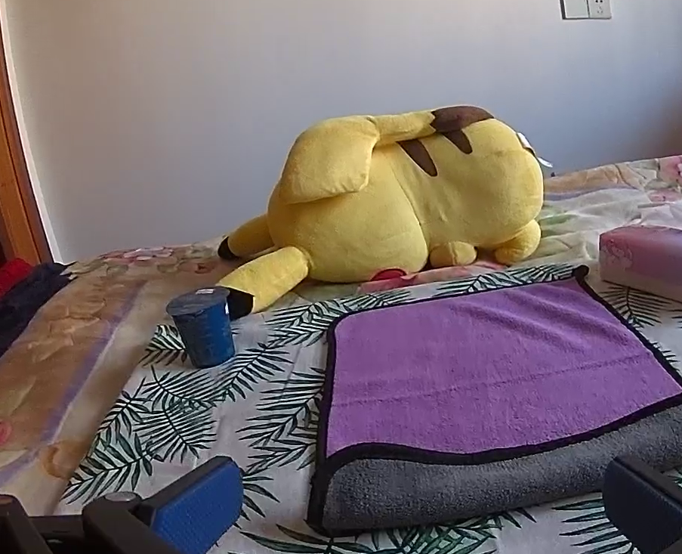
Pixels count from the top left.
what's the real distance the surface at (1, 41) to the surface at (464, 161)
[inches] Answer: 68.9
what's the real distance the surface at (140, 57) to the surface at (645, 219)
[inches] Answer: 61.6
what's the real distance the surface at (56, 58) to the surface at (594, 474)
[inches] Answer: 78.1
